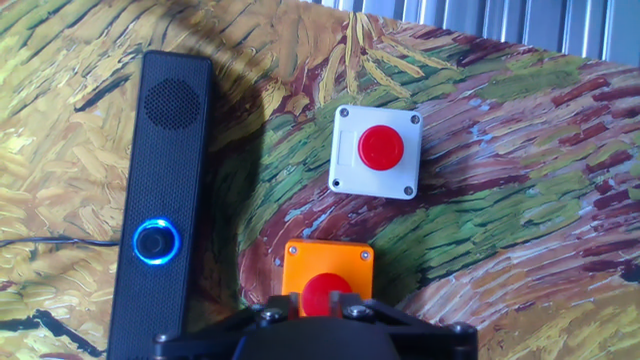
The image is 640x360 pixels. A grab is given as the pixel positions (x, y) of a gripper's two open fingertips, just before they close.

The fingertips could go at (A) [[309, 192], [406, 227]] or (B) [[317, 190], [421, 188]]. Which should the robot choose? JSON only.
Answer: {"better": "B", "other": "slips"}

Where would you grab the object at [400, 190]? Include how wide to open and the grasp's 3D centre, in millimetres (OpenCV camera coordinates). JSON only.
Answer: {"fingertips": [[320, 149], [424, 160]], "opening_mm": 90, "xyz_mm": [42, -18, 388]}

